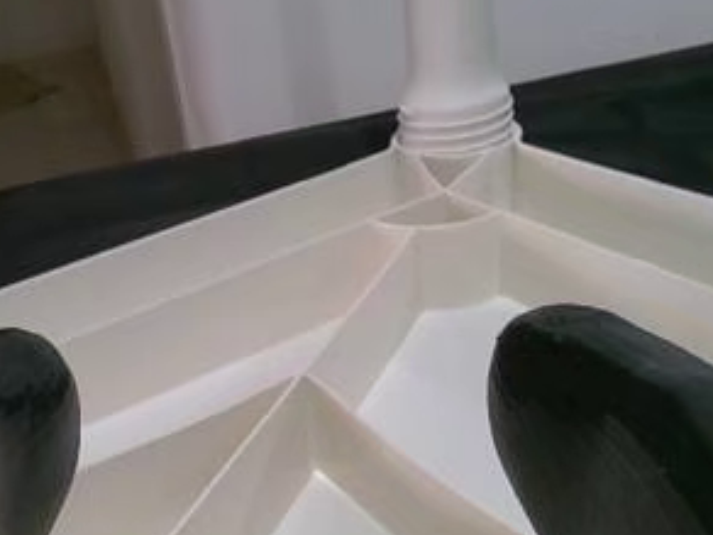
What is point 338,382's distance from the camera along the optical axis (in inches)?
12.56

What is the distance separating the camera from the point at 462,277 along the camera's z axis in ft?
1.28

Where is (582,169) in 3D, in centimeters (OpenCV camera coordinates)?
(8.8, -3.9, 41.8)

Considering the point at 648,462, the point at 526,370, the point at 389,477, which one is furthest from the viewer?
the point at 389,477

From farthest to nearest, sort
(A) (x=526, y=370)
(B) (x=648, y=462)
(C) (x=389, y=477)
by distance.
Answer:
1. (C) (x=389, y=477)
2. (A) (x=526, y=370)
3. (B) (x=648, y=462)

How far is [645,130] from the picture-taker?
52.2 cm

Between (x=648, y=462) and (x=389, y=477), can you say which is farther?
(x=389, y=477)

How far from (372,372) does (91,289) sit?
4.21 inches

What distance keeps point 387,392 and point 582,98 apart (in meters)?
0.32

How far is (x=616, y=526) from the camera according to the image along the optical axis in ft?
0.27

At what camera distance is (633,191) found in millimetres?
402

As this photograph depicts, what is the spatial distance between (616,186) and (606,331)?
32.5cm

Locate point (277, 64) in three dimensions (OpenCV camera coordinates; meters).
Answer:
(-0.057, -0.143, 0.708)

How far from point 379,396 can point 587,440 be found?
24.4 cm

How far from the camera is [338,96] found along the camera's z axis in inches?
28.27

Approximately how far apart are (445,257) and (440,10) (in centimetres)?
9.8

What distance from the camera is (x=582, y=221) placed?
0.41 meters

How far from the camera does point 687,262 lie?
14.96 inches

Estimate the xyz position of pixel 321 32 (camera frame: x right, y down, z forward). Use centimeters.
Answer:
(-2.6, -16.2, 70.0)

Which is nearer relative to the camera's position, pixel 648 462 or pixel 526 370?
pixel 648 462

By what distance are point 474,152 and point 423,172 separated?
0.02 m

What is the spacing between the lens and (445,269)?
0.39 meters
